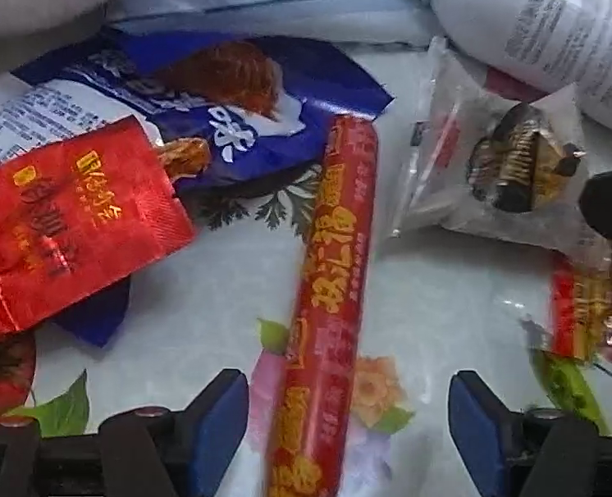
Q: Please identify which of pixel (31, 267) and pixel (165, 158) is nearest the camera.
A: pixel (31, 267)
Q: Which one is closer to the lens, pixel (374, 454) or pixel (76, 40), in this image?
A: pixel (374, 454)
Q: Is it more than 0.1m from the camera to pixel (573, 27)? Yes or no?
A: Yes
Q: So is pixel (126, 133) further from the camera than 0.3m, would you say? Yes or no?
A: No
